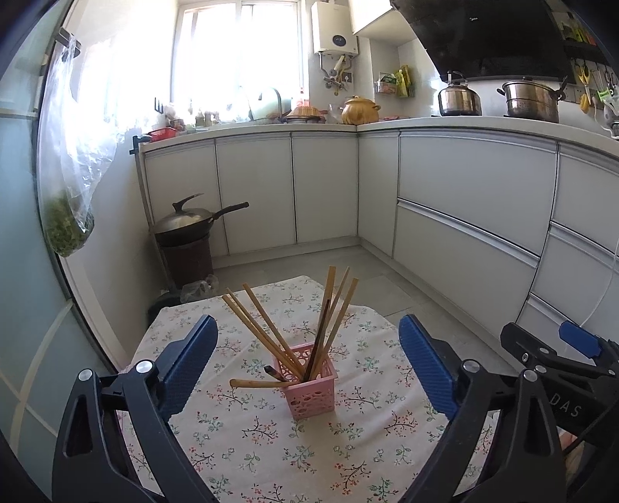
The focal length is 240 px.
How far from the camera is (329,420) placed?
30.4 centimetres

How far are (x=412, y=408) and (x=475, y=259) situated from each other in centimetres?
60.4

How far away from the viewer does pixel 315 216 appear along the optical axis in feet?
4.61

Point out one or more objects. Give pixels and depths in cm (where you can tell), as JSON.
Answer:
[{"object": "table", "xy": [271, 457]}, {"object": "pale chopstick", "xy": [257, 383]}, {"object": "pink basket", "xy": [310, 385], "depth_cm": 27.4}, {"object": "chopsticks", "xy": [272, 347], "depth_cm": 31.8}, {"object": "dark-tipped stick", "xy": [276, 373], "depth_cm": 23.2}]

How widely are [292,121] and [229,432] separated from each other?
1.55m

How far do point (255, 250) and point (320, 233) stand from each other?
407 mm

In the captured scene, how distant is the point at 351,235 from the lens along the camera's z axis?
60.58 inches

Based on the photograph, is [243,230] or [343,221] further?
[343,221]

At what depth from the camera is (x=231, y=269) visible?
134.2cm

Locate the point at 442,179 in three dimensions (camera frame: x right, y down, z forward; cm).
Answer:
(50.0, -27.7, 77.4)

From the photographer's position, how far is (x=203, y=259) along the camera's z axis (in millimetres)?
1038

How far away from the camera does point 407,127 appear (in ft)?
2.84

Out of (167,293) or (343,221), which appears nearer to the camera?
(167,293)

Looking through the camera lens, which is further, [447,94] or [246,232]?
[246,232]

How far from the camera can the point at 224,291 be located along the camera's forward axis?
1.13 m

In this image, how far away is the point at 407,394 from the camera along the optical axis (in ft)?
1.09

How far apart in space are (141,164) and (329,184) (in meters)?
1.05

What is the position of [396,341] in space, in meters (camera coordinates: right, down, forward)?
(0.182, 0.186, 0.452)
